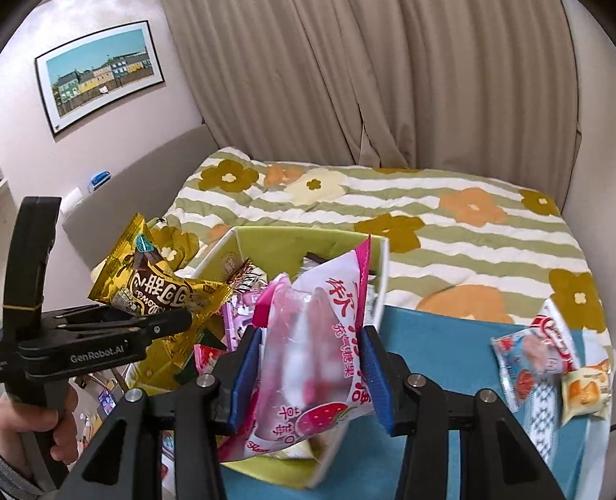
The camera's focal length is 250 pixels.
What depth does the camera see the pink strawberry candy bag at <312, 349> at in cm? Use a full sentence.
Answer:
From the lens, the pink strawberry candy bag at <312, 349> is about 9.5 centimetres away.
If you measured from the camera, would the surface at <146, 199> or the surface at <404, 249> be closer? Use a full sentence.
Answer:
Out of the surface at <146, 199> and the surface at <404, 249>, closest to the camera is the surface at <404, 249>.
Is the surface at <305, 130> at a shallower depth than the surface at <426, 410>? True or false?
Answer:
False
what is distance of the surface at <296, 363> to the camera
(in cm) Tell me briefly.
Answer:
The scene depth at the surface at <296, 363> is 9.3 centimetres.
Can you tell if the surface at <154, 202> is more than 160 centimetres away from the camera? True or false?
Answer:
False
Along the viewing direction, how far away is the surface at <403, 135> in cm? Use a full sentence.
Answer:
The distance from the camera to the surface at <403, 135> is 111.3 centimetres.
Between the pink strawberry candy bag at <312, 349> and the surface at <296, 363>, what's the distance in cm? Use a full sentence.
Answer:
Measured in 3D, the distance from the pink strawberry candy bag at <312, 349> to the surface at <296, 363> is 0.9 centimetres.
